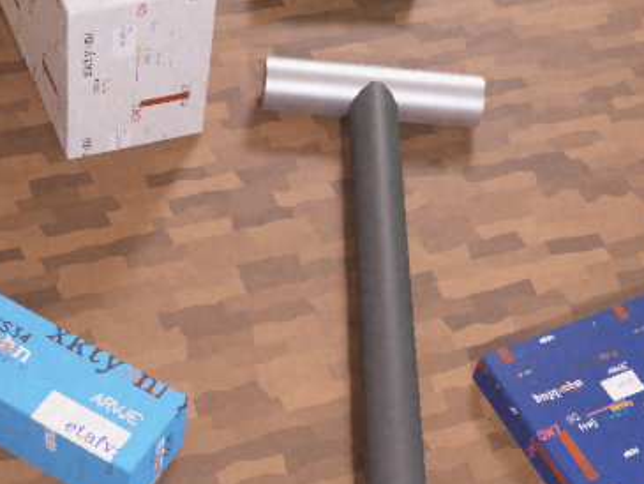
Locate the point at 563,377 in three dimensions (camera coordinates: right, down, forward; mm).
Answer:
(105, 58, 600)

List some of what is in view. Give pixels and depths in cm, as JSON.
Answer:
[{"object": "hammer", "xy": [387, 327], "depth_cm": 59.1}]

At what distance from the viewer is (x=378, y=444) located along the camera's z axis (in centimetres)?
55.5

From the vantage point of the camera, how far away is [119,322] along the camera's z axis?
0.604 metres

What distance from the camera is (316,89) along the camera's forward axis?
2.261ft

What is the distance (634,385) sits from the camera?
23.70 inches

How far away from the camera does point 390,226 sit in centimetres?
63.0

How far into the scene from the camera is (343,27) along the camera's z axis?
75.6 centimetres

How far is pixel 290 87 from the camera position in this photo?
68.8cm

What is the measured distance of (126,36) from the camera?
619 mm
